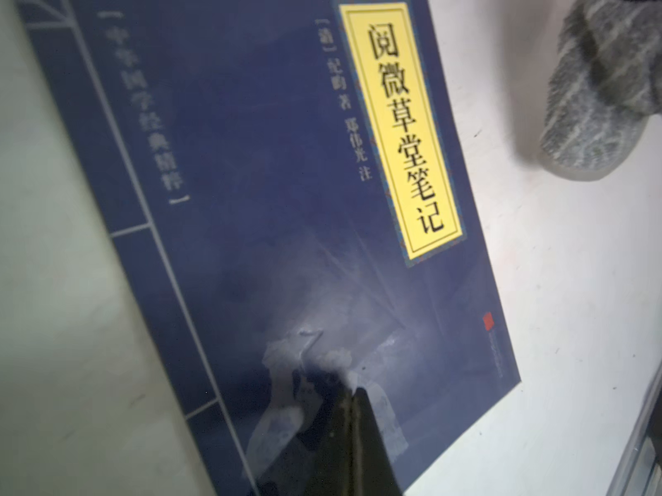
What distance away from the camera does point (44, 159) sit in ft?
0.250

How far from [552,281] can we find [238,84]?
19.3cm

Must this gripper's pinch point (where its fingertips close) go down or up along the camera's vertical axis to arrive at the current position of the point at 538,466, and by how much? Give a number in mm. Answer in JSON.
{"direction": "down", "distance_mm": 69}

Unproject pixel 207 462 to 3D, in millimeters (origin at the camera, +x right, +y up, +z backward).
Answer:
(-38, -63, -92)

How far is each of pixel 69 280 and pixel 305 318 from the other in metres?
0.065

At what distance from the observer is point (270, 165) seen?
9.2 centimetres

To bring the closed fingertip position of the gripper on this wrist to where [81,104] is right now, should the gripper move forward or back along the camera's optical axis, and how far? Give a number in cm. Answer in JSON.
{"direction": "back", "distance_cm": 2.0}

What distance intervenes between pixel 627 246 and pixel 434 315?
20.5 centimetres

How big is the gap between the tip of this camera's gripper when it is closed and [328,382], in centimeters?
1.3

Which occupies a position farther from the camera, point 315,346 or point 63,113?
point 315,346

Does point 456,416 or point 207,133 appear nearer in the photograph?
point 207,133

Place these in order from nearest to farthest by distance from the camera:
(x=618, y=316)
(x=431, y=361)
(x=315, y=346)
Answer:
(x=315, y=346)
(x=431, y=361)
(x=618, y=316)

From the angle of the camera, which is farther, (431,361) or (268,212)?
(431,361)

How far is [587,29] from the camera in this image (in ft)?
0.379

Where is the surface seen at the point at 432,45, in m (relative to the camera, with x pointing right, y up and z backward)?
(0.047, 0.088, -0.124)

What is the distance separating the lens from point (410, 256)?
0.386 feet

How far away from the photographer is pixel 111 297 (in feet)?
0.271

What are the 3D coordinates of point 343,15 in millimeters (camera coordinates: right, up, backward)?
(5, 82, -104)

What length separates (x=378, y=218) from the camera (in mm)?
110

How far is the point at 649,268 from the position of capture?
216mm

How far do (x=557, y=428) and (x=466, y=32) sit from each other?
21.9 centimetres

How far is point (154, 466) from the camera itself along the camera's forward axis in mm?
87

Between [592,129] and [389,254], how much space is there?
11.7 centimetres

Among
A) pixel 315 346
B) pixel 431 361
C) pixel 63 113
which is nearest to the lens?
pixel 63 113

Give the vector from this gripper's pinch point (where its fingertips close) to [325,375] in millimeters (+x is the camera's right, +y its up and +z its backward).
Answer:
(-10, 5, -8)

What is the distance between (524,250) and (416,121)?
0.096 meters

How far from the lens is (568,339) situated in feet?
0.547
